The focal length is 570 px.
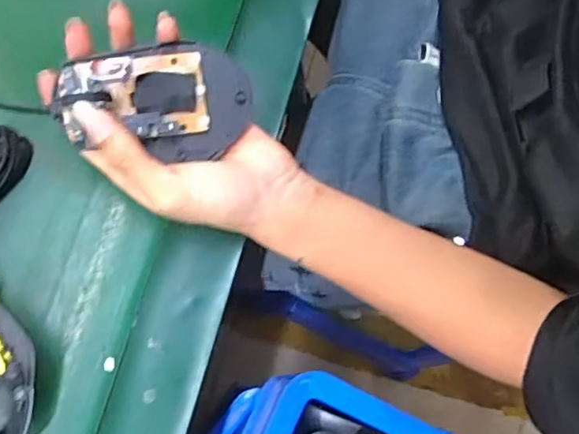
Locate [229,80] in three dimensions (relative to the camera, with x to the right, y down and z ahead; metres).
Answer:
(-0.036, -0.080, 0.336)

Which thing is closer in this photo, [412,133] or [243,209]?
[243,209]

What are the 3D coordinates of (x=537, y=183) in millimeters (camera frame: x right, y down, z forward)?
(164, -22, 396)

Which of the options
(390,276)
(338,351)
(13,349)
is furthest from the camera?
(338,351)

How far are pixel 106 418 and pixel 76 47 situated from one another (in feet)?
0.710

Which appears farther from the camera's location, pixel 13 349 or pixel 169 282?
pixel 169 282

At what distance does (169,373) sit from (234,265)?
77 millimetres

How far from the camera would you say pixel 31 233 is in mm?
349

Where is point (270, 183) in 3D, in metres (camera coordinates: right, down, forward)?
(-0.012, -0.020, 0.341)

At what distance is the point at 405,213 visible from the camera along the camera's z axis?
43.6 centimetres

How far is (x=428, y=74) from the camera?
449 mm

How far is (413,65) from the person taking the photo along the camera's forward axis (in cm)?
45.0

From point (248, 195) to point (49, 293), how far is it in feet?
0.454

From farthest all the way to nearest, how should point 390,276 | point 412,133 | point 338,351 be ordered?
1. point 338,351
2. point 412,133
3. point 390,276

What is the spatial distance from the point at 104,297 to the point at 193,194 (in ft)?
0.314

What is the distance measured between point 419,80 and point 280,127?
0.123 m

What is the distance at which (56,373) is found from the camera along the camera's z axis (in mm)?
336

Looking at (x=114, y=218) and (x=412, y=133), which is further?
(x=412, y=133)

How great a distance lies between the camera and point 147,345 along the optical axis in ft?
1.136

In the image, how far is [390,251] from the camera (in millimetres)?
375

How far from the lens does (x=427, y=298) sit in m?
0.374

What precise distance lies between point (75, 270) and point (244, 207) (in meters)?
0.117

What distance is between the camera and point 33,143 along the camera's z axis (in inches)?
14.12
